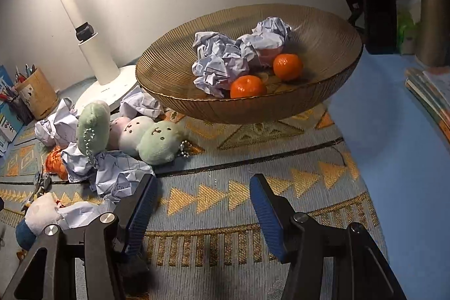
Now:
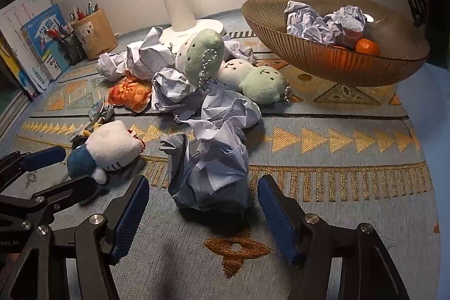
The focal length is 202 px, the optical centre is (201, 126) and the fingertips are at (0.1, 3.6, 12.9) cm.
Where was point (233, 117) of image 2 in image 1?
[119, 191]
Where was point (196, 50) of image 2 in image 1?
[79, 131]
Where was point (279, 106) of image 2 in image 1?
[179, 163]
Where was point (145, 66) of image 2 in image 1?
[62, 138]
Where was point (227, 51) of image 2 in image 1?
[132, 107]
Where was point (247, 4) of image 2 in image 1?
[148, 52]
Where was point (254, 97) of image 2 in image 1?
[147, 160]
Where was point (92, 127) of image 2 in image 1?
[33, 198]
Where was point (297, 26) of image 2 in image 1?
[203, 61]
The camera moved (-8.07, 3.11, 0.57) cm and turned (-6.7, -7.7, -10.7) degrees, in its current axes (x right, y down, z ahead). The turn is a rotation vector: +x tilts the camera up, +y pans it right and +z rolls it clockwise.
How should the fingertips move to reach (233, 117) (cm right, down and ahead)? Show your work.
Same point in image 1: (119, 191)
Lens distortion: too large to triangulate
Estimated depth ≈ 16.1 cm
Right of the camera = (x − centre x) × depth / focal length = (233 − 201) × 16.1 / 202 = 2.6 cm
Down from the camera = (y − centre y) × depth / focal length = (117 − 126) × 16.1 / 202 = -0.7 cm
From the fingertips = (right, down, depth) − fingertips = (2.6, -0.7, 16.1) − (0.1, 3.6, 12.9) = (2.5, -4.3, 3.2) cm
Would the fingertips close on that exact spot? no
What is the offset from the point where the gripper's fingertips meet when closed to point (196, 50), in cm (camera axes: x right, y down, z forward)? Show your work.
Same point in image 1: (79, 131)
Lens distortion: too large to triangulate
Estimated depth ≈ 16.2 cm
Right of the camera ≈ -0.5 cm
Down from the camera ≈ -6.3 cm
From the fingertips = (right, down, depth) − fingertips = (-0.5, -6.3, 16.2) − (0.1, 3.6, 12.9) = (-0.6, -9.9, 3.3) cm
Would the fingertips close on that exact spot? no
